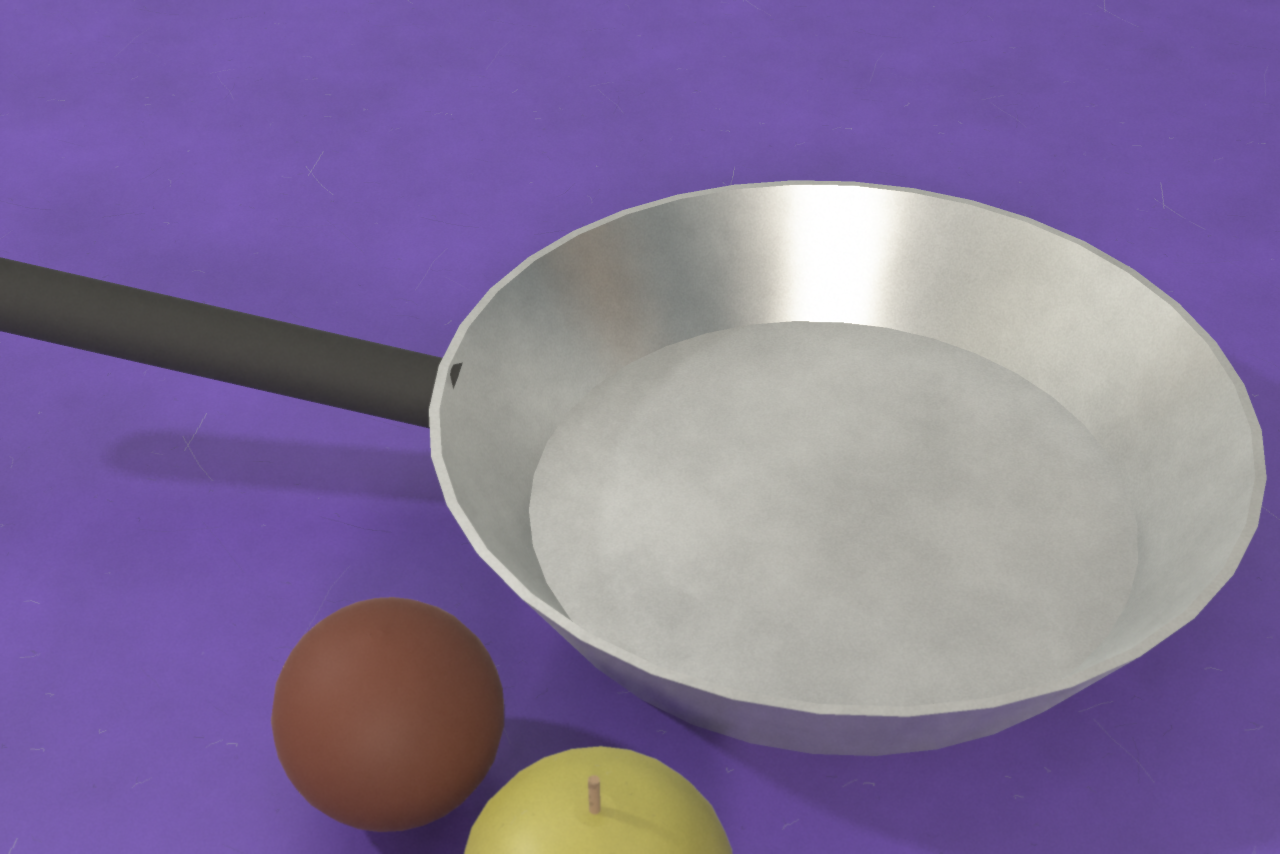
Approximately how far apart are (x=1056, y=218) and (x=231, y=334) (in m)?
0.323

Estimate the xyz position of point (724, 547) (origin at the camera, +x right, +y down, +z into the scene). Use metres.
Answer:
(0.025, 0.036, 0.489)

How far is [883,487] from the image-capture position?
0.509 m

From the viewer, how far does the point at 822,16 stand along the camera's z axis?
2.509ft

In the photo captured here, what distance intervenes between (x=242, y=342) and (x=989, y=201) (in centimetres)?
30.6

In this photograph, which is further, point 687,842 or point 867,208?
point 867,208

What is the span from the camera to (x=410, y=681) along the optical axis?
1.259ft

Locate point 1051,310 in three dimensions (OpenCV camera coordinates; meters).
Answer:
(0.137, -0.039, 0.544)

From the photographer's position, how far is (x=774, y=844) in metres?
0.413

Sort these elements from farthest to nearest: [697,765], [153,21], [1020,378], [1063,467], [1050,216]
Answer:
[153,21], [1050,216], [1020,378], [1063,467], [697,765]

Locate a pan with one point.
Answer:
(795, 450)

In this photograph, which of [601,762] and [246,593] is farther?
[246,593]

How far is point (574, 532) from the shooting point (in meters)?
0.494

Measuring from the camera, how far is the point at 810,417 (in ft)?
1.754

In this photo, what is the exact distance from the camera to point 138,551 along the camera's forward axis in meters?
0.495

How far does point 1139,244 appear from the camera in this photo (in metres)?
0.618

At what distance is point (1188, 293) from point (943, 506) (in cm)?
15.8

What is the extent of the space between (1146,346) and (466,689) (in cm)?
25.3
